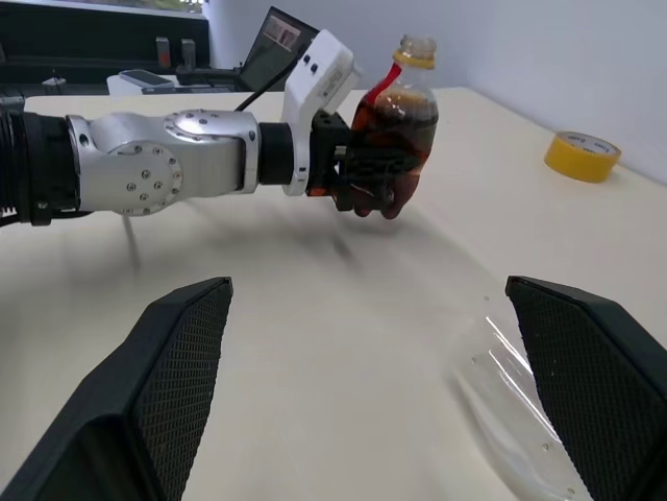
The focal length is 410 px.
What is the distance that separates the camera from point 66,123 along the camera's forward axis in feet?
0.805

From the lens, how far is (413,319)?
0.969ft

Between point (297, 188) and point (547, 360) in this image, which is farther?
point (297, 188)

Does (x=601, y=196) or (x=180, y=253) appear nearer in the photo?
(x=180, y=253)

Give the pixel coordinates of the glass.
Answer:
[510,419]

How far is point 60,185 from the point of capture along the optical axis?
0.791 ft

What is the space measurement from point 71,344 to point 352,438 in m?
0.176

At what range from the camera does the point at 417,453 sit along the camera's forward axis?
22.0 cm

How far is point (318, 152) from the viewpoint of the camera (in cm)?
30.7

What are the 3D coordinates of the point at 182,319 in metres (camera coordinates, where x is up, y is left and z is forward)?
(-0.012, 0.026, 0.074)

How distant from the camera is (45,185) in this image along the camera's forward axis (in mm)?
236

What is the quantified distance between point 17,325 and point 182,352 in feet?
0.813

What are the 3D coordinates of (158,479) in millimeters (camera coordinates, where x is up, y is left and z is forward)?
(-35, 26, 63)

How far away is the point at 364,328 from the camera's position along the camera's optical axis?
285mm

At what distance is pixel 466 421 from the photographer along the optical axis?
0.237 metres

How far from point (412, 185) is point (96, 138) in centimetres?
23.9

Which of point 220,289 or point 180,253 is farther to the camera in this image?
point 180,253

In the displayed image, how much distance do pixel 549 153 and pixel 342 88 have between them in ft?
1.311
